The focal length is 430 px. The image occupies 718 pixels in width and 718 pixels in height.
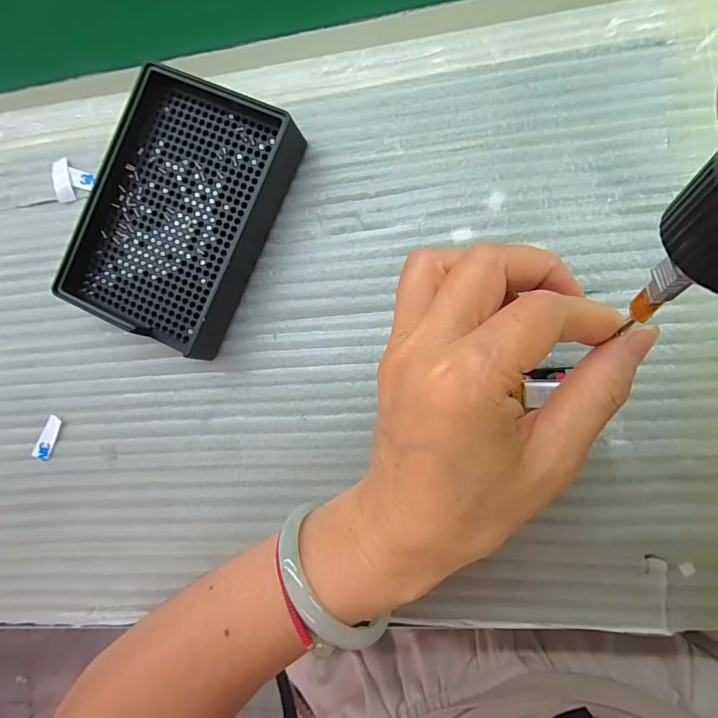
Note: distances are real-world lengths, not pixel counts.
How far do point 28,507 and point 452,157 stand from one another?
0.33 meters

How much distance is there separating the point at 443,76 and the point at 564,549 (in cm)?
25.7

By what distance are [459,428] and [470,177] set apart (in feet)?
0.51

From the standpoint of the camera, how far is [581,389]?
0.470ft

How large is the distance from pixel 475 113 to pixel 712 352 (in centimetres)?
17.2

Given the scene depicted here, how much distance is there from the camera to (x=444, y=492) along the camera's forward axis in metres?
0.13

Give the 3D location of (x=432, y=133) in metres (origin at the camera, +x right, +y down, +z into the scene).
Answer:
(0.040, -0.123, 0.233)

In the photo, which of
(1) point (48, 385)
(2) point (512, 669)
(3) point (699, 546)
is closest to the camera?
(3) point (699, 546)

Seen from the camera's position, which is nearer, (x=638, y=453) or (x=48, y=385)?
(x=638, y=453)

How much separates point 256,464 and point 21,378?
0.522ft

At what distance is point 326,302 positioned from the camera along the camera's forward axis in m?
0.24

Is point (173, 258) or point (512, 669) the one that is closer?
point (173, 258)

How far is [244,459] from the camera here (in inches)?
9.67

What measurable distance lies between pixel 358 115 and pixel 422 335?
0.525ft

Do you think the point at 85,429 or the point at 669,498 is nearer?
the point at 669,498

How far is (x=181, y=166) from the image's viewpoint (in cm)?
23.8

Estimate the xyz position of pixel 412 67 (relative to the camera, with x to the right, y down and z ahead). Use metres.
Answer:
(0.029, -0.161, 0.237)

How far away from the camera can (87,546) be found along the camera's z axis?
260 millimetres

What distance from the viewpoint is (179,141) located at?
23.8 centimetres

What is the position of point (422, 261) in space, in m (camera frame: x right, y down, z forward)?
(0.023, -0.035, 0.155)

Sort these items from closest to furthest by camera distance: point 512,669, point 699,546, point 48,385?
point 699,546, point 48,385, point 512,669

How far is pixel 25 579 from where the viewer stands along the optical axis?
0.872 ft

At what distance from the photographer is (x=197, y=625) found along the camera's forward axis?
182mm
